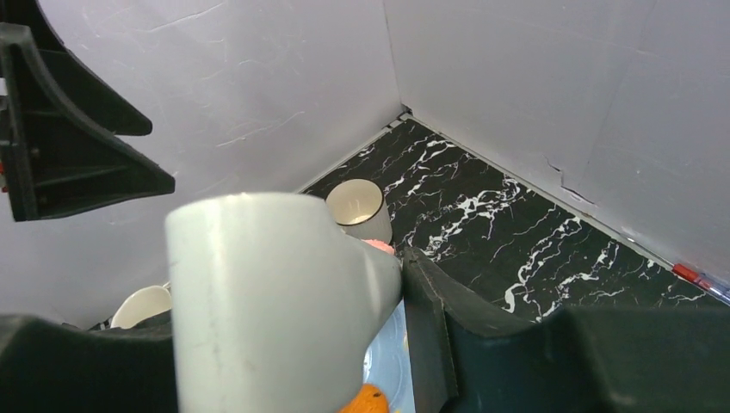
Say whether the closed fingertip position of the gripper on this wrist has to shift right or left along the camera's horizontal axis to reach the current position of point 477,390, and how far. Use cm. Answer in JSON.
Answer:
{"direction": "right", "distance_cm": 2.5}

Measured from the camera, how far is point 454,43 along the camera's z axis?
0.591 metres

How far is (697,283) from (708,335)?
584mm

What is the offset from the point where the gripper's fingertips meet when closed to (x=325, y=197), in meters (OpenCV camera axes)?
(-0.065, -0.041, 0.531)

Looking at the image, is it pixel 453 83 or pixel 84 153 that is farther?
pixel 453 83

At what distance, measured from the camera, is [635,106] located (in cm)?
43.0

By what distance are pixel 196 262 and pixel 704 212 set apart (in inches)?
22.19

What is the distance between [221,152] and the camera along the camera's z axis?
0.617 meters

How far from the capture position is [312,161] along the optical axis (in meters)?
0.751

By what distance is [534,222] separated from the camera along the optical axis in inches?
22.15

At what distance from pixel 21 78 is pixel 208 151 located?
0.440 meters

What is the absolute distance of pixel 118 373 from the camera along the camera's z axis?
0.046m

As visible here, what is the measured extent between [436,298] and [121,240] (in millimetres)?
649

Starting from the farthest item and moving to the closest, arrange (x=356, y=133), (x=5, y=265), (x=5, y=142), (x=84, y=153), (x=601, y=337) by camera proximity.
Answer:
(x=356, y=133)
(x=5, y=265)
(x=84, y=153)
(x=5, y=142)
(x=601, y=337)

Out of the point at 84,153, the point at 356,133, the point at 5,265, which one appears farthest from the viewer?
the point at 356,133

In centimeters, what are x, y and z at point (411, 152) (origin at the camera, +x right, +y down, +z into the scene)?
(8.6, -10.9, 70.9)

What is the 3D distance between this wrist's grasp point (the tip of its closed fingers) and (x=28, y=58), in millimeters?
169

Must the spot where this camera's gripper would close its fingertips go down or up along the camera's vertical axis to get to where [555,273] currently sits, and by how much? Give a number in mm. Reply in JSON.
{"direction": "down", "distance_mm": 68}

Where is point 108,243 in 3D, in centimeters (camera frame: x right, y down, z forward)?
(-40.4, 5.3, 58.2)

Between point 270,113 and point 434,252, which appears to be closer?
point 434,252

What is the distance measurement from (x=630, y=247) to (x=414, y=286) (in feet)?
1.747

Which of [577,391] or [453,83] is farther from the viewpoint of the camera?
[453,83]

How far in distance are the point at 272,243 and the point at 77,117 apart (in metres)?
0.198

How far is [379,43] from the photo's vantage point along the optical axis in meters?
0.694

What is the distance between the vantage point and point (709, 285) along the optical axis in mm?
457

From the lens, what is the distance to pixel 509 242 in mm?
550

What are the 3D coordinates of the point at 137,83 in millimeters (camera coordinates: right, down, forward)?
(-301, -168, 488)
